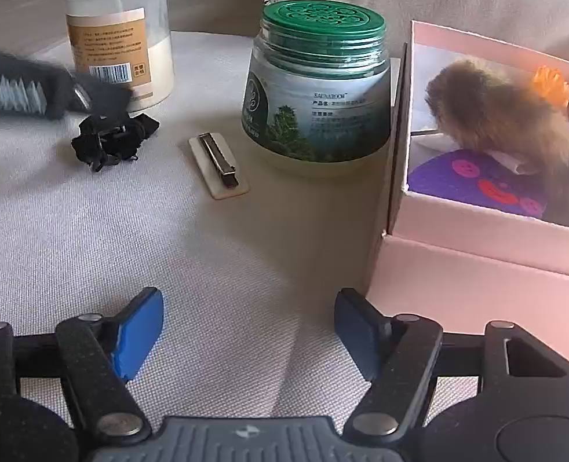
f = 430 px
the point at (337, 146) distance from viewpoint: 21.3 centimeters
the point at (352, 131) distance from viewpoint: 20.9 centimeters
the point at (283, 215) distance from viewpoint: 21.0 centimeters
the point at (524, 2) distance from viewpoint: 28.5 centimeters
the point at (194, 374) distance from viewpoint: 14.7 centimeters
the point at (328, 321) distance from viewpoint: 16.7 centimeters
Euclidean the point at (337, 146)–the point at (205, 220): 7.5 centimeters
